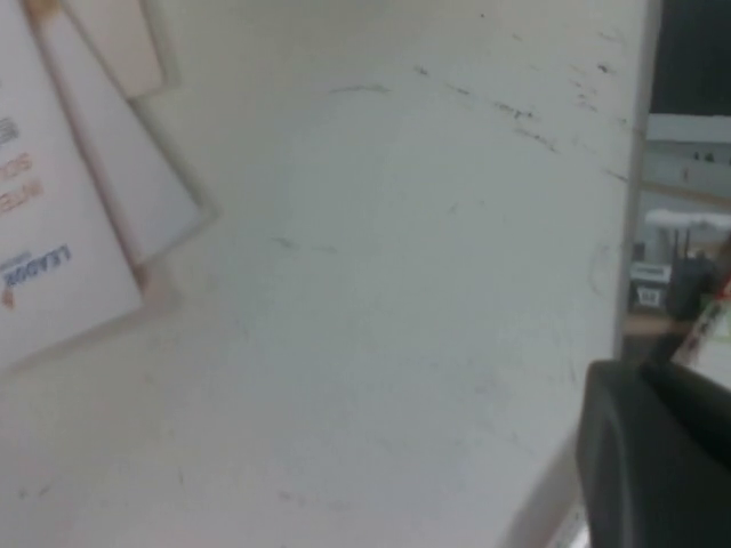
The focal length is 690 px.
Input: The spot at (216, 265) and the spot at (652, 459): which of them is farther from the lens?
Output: The spot at (216, 265).
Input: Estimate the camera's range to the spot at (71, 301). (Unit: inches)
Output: 12.6 in.
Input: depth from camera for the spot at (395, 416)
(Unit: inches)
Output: 11.9 in.
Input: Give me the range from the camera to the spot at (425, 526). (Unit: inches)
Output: 11.9 in.
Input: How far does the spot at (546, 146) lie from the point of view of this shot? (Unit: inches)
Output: 11.1 in.
